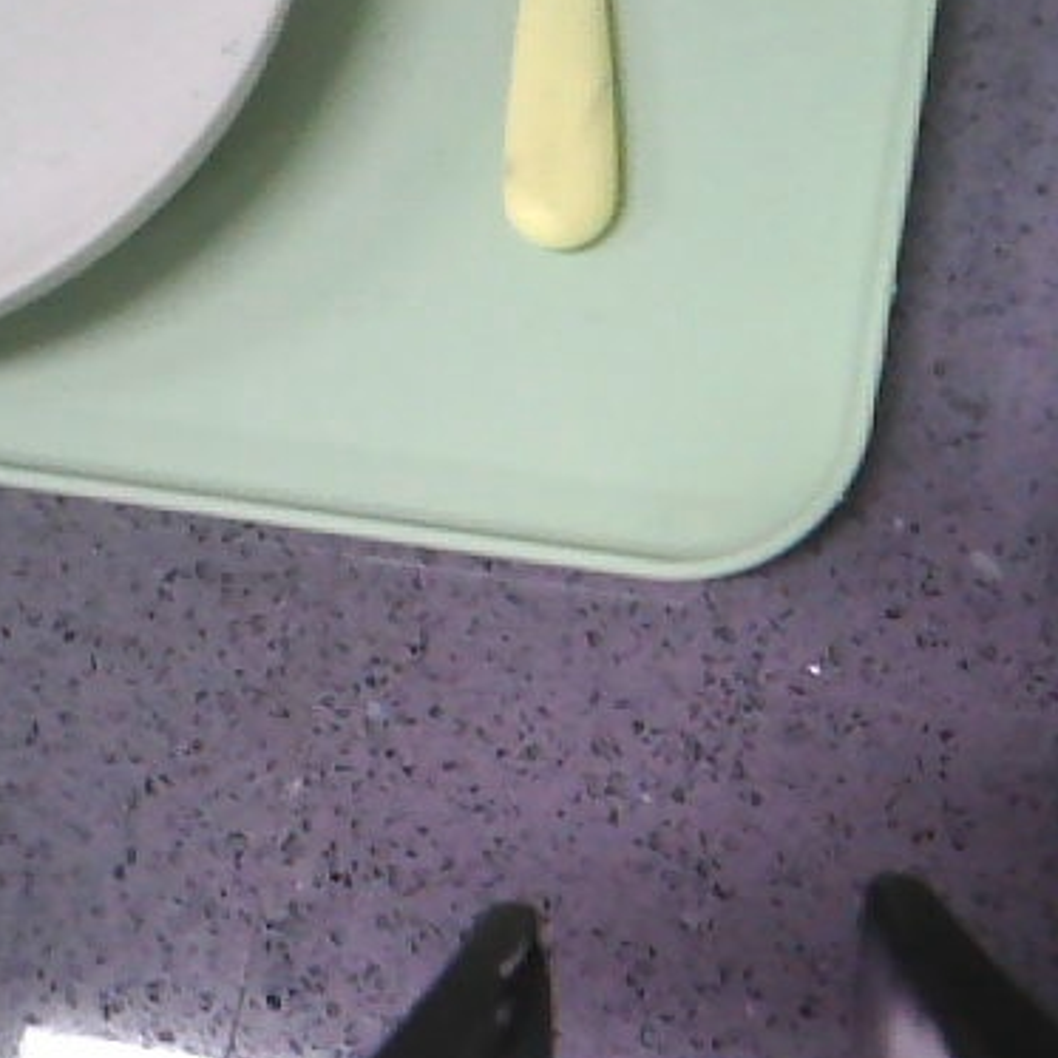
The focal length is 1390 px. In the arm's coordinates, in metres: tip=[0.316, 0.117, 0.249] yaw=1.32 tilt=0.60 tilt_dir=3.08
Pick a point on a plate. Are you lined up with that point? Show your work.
Plate: at (21, 109)
Spot straight below the gripper: (820, 969)
Gap right in the image ~ -0.154 m
Gap up in the image ~ 0.173 m
Image right, in the arm's axes = (cos(yaw), sin(yaw)) = (cos(1.32), sin(1.32)) = (0.248, 0.969)
Image up, in the arm's axes = (-sin(yaw), cos(yaw)) = (-0.969, 0.248)
Move = gap right * image right + gap up * image up = -0.154 * (0.248, 0.969) + 0.173 * (-0.969, 0.248) = (-0.206, -0.106) m
New position = tip + move = (0.316, 0.117) + (-0.206, -0.106) = (0.110, 0.011) m
Distance to move = sqrt((-0.206)**2 + (-0.106)**2) = 0.232 m
Lined up (within 0.02 m)? 0.232 >= 0.02, so no
